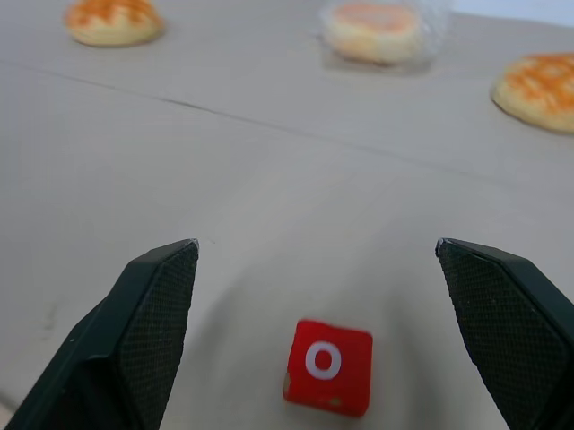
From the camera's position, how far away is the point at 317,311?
151 millimetres

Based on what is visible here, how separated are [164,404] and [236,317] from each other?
75 mm

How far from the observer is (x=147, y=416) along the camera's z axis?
0.217 feet

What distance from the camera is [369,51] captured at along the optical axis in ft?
1.142

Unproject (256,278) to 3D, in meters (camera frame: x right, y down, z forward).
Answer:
(-0.011, 0.030, 0.165)

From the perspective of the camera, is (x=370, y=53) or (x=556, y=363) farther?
(x=370, y=53)

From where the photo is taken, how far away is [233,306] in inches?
6.01

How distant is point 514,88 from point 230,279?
281mm

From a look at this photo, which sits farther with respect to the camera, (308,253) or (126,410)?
(308,253)

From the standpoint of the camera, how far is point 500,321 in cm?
7.4

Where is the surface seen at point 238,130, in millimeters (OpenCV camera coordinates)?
(-31, -60, 258)

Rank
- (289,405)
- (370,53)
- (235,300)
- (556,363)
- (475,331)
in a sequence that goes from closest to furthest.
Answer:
(556,363) → (475,331) → (289,405) → (235,300) → (370,53)

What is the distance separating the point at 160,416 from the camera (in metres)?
0.072

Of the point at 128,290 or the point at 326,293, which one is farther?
the point at 326,293

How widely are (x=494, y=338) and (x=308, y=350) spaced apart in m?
0.068

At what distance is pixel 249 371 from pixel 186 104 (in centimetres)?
22.2

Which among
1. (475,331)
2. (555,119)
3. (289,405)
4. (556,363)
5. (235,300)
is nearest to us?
(556,363)

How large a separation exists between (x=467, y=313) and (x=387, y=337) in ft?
0.189

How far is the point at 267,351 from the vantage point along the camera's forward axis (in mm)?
138

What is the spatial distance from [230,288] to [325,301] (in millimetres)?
42

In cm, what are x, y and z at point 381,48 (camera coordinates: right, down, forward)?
(9.8, -16.1, 34.5)

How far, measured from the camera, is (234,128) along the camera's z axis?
0.854ft

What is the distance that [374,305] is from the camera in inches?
5.88
